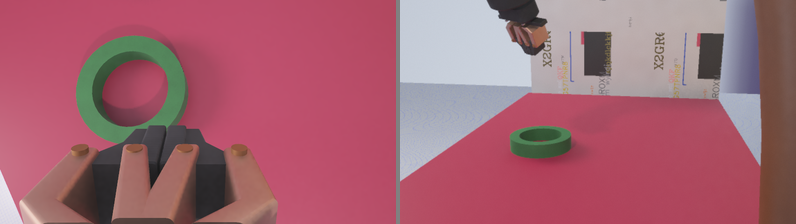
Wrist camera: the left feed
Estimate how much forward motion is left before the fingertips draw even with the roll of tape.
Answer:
20 centimetres
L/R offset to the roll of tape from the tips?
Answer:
left: 7 centimetres
